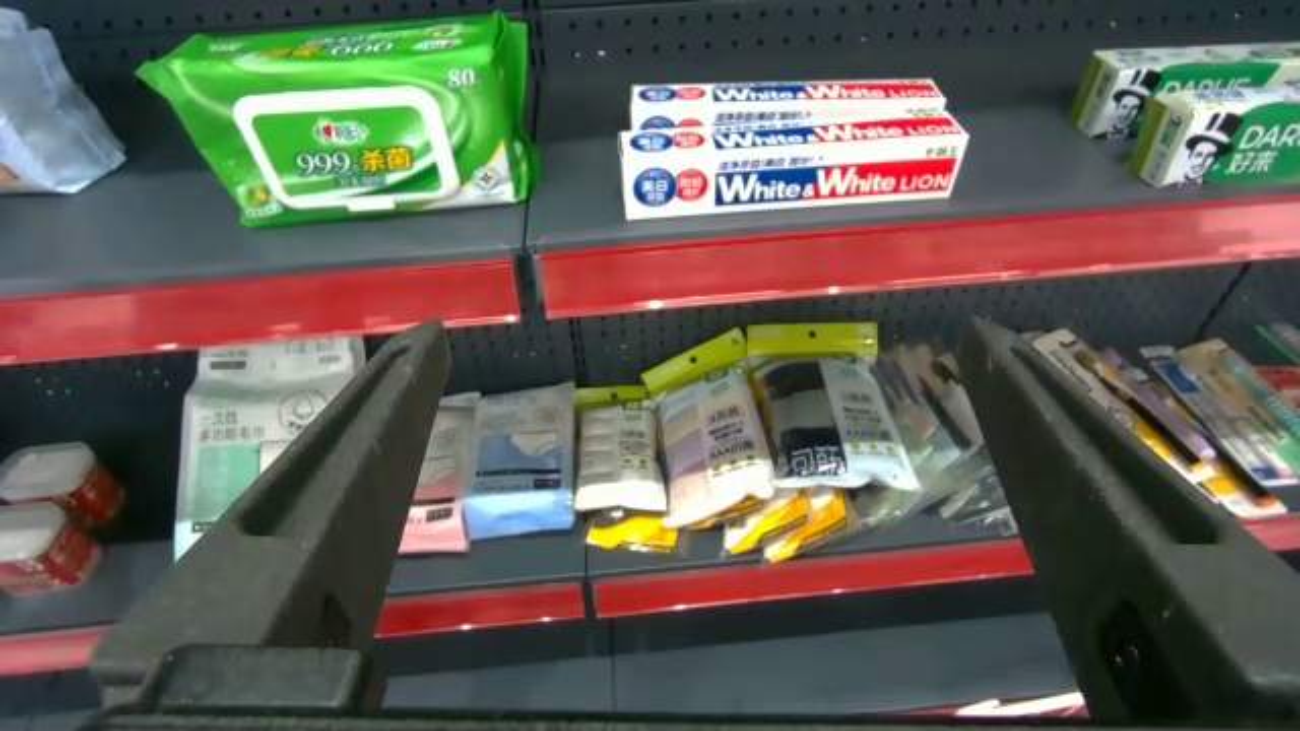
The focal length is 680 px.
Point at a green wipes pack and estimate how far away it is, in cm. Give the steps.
Position in the image: (356, 122)
Endpoints: (190, 134), (520, 109)
Span in pixels = √((520 − 190)² + (134 − 109)²) = 331 px
Real span ≈ 19.0 cm
Distance = focal length × real span / span in pixels = 680 × 19.0 / 331 = 39.0 cm
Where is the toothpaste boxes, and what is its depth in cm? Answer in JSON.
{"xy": [793, 153], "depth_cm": 40.1}
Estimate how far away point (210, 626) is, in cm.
6.8
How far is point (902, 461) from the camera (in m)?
0.681
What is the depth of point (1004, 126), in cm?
51.0
